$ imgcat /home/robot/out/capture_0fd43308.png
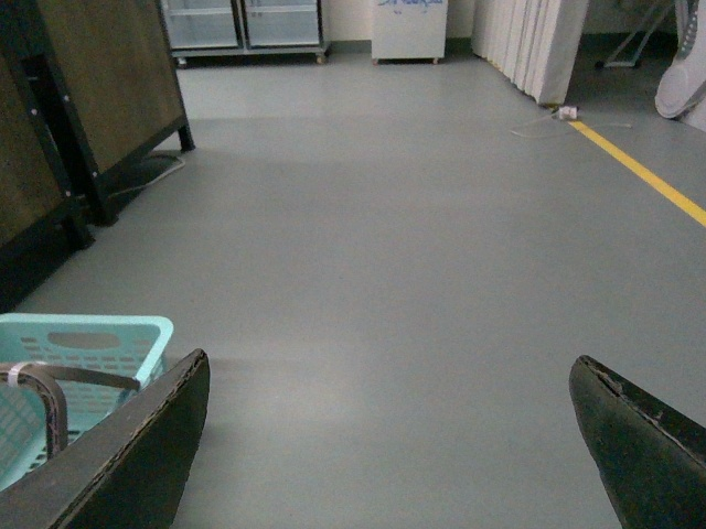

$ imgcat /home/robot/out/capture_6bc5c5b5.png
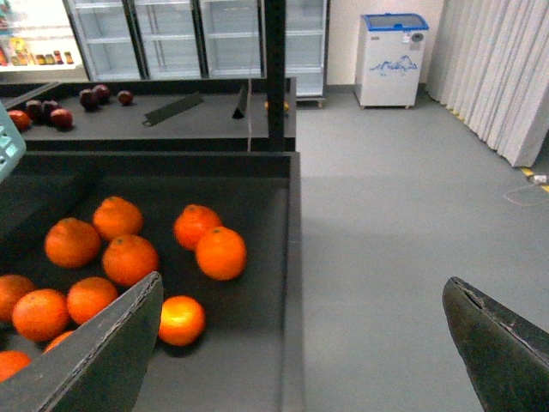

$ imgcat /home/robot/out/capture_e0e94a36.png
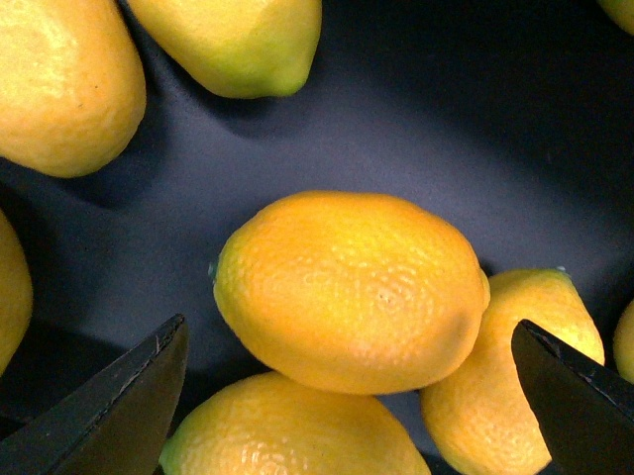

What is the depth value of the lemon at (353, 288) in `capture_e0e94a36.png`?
Approximately 10.5 cm.
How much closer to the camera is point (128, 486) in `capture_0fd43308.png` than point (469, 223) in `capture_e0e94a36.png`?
10.2 cm.
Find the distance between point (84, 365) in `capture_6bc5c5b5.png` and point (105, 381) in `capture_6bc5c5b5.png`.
Approximately 0.9 cm.
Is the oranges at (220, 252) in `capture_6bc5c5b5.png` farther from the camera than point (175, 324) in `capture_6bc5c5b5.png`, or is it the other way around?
The oranges at (220, 252) in `capture_6bc5c5b5.png`.
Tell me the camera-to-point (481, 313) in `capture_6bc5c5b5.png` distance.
Approximately 8.3 cm.
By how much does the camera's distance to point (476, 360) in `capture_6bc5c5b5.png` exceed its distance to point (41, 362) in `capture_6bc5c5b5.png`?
Approximately 2.0 cm.
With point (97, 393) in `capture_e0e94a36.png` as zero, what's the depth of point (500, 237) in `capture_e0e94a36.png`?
Approximately 10.4 cm.
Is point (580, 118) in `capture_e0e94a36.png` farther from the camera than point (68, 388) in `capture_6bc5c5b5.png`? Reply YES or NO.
YES.
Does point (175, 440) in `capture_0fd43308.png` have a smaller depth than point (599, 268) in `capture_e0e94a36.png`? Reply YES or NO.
YES.
